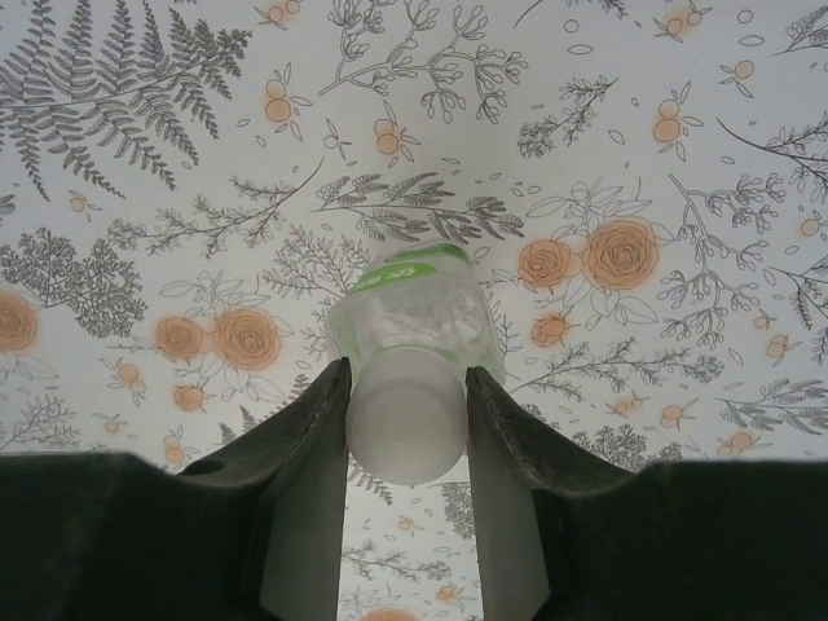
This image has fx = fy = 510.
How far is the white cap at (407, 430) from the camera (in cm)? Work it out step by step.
Real span ≈ 3.6 cm
Edges: (407, 349), (407, 484)
Span in the image = 484 - 349 = 135 px
Depth = focal length * real span / span in the image = 510 * 3.6 / 135 = 13.6 cm
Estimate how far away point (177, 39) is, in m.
0.249
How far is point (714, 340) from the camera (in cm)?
28.6
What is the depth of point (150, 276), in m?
0.289
